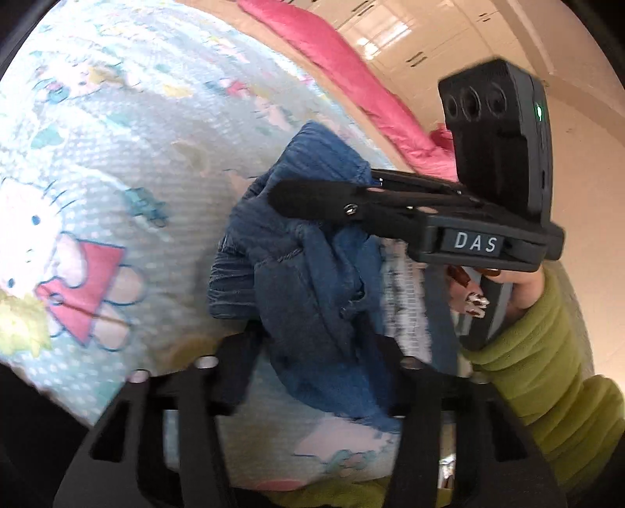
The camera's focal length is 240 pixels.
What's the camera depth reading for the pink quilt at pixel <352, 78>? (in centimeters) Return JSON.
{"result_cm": 71.2}
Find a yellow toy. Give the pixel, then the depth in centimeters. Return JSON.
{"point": null, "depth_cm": null}
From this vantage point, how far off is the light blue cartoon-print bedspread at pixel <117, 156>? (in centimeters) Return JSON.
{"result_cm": 9.6}
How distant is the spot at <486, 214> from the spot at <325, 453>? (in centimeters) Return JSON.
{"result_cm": 16.1}
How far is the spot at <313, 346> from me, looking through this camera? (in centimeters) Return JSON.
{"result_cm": 9.8}
